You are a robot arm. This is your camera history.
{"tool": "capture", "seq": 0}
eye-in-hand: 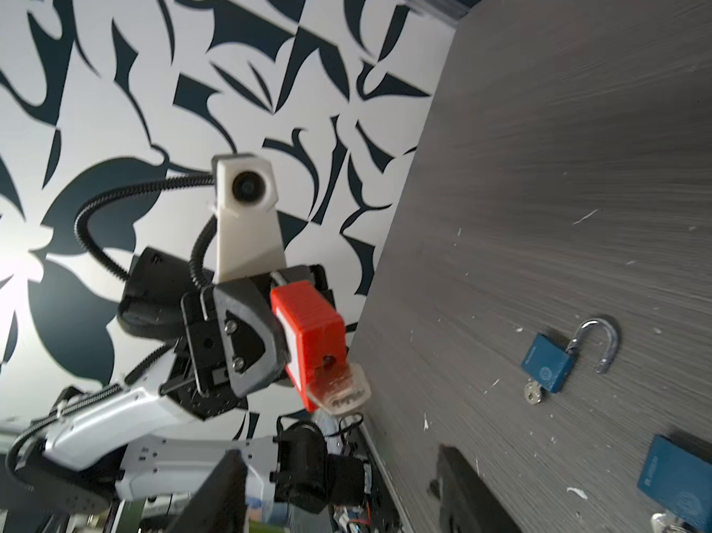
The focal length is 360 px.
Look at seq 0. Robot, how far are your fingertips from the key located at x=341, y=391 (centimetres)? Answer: 5.5 cm.
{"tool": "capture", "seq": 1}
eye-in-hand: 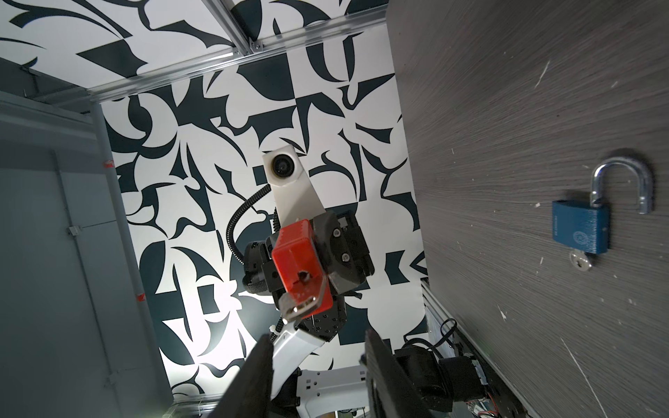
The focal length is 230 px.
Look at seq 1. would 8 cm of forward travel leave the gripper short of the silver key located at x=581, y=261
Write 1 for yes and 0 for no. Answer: 1
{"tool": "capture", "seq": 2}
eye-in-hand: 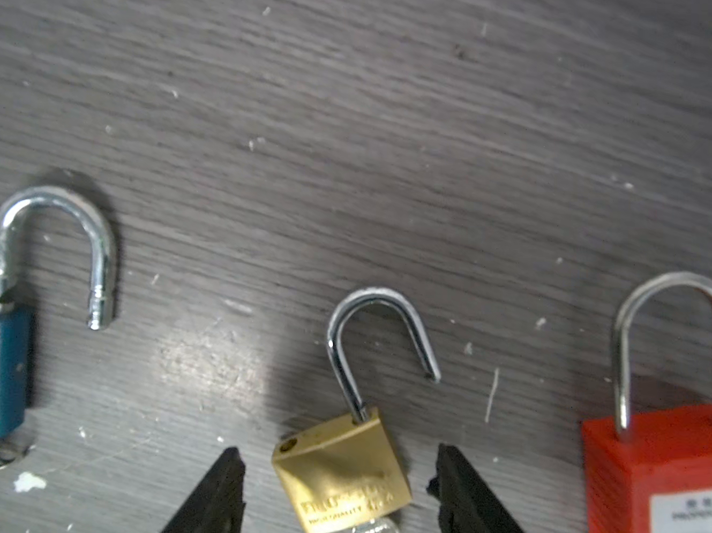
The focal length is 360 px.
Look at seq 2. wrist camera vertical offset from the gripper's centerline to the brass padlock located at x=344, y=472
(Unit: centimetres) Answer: Down 0.9 cm.
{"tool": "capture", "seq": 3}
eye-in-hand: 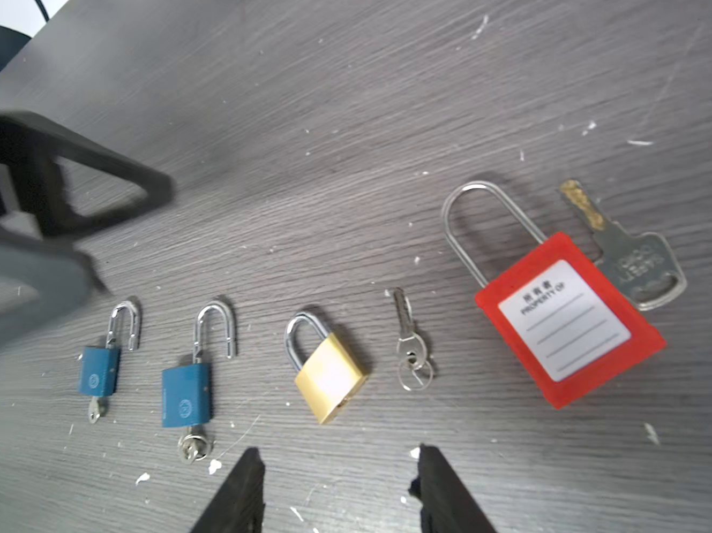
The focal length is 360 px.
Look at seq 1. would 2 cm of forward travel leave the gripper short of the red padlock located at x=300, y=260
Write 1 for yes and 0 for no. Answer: 1
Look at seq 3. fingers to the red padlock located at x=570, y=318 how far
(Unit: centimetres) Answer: 9.0 cm.
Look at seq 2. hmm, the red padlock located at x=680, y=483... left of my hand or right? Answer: Right.
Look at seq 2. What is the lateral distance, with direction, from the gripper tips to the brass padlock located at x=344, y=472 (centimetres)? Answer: Right 0.2 cm.
